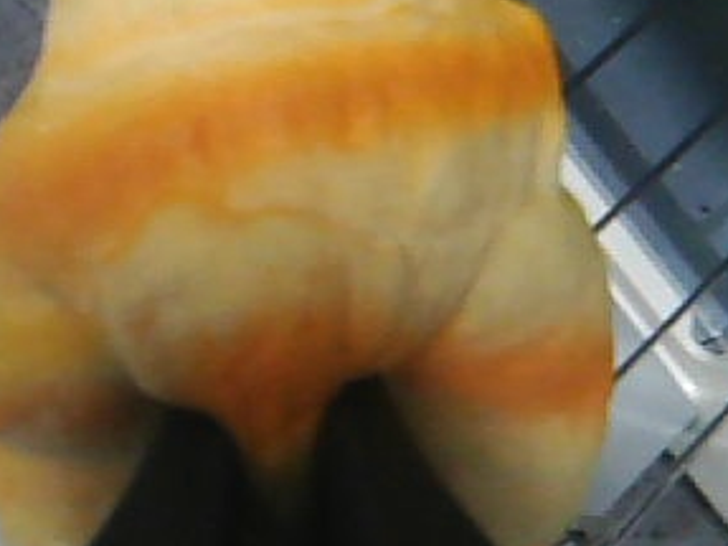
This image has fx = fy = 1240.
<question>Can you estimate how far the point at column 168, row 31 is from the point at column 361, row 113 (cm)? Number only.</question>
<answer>2.0</answer>
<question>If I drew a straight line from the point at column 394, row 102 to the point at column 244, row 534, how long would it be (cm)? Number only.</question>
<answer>3.9</answer>
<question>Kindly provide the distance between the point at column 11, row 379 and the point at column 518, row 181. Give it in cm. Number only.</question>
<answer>5.0</answer>
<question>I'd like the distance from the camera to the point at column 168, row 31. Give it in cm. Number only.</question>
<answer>11.2</answer>
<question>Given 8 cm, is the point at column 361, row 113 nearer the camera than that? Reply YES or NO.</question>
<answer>NO</answer>
